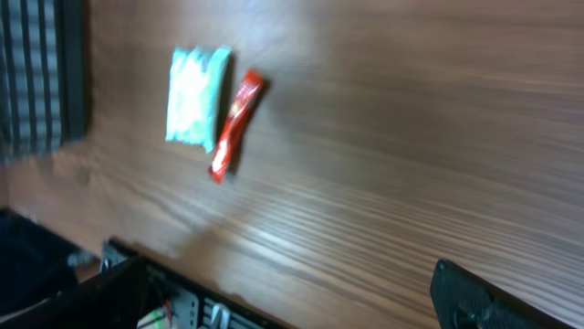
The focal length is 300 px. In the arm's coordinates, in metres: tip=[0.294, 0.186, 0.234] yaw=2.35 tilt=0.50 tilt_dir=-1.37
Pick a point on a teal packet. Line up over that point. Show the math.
Teal packet: at (199, 64)
Spot straight below the gripper: (385, 162)
Offset right in the picture ~ -0.228 m
Offset up in the picture ~ 0.112 m
Picture right, in the arm's axes = (cos(yaw), sin(yaw)) = (cos(2.35), sin(2.35)) = (-0.703, 0.711)
Picture up, in the arm's axes = (-sin(yaw), cos(yaw)) = (-0.711, -0.703)
Move = offset right * picture right + offset up * picture up = -0.228 * (-0.703, 0.711) + 0.112 * (-0.711, -0.703) = (0.081, -0.241) m
New position = tip + move = (0.294, 0.186) + (0.081, -0.241) = (0.375, -0.055) m
Length of the move = sqrt(0.081**2 + (-0.241)**2) = 0.254 m
Lined up before the move (within 0.02 m)? 0.254 >= 0.02, so no
